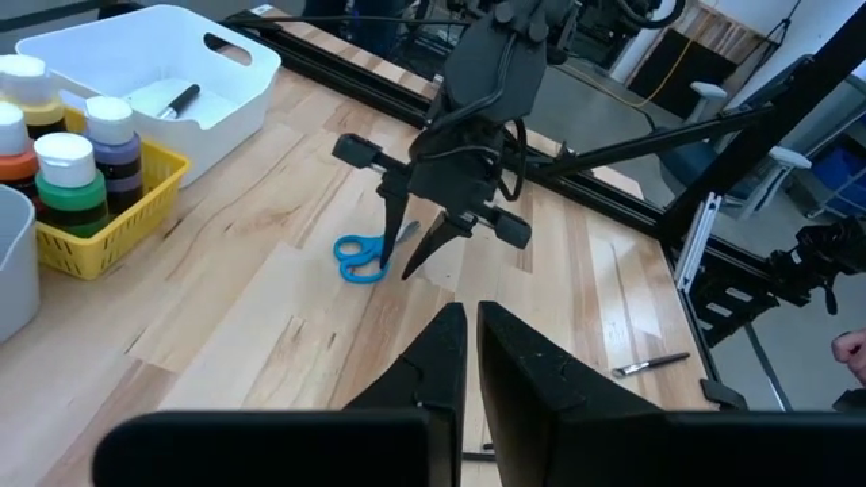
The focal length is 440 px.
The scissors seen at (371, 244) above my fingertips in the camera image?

Yes

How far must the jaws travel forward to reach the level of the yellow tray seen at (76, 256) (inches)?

6.5 in

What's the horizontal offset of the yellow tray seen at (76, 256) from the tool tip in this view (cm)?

Left: 24.5 cm

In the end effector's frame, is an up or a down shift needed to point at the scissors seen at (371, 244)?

Down

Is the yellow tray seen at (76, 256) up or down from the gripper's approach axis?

Down

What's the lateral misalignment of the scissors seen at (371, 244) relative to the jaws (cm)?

Left: 7.6 cm

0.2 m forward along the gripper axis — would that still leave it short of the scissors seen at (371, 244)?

Yes

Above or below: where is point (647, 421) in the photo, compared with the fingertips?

Below

